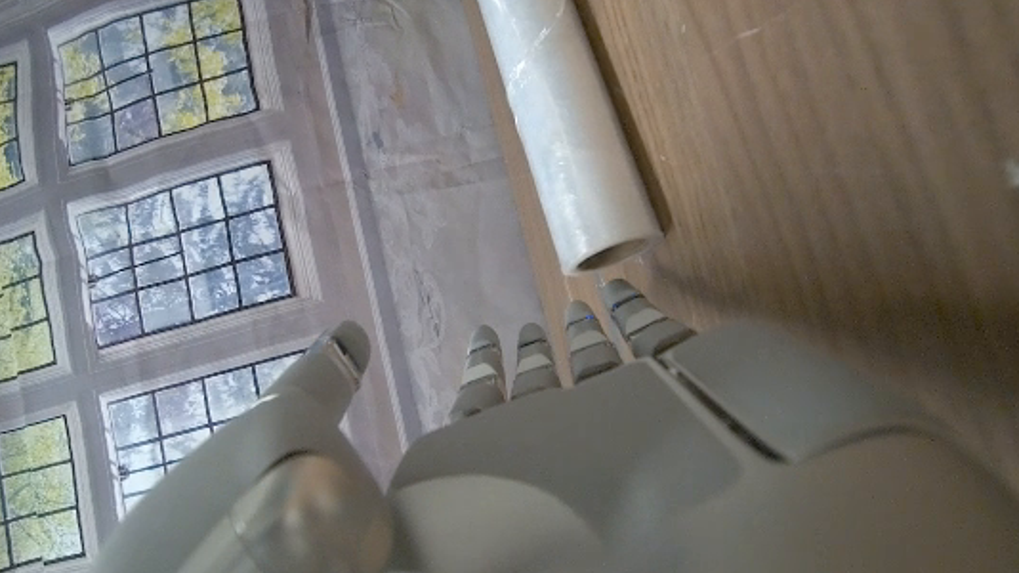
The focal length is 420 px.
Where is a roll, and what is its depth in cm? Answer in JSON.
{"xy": [603, 226], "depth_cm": 17.5}
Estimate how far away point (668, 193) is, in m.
0.17
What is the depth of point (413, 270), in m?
0.54
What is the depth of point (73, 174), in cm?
56.4
